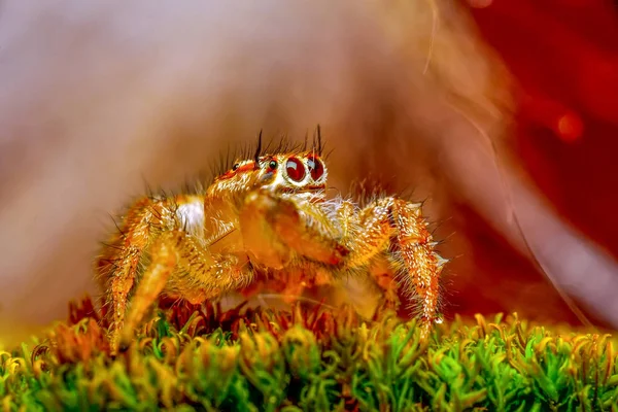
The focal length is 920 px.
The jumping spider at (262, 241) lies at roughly 3.4 centimetres from the camera.
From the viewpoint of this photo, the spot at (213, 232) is 3.8 centimetres away.
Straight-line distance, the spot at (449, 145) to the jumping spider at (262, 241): 1.7 centimetres.
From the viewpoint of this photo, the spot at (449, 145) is 4.7 centimetres away.
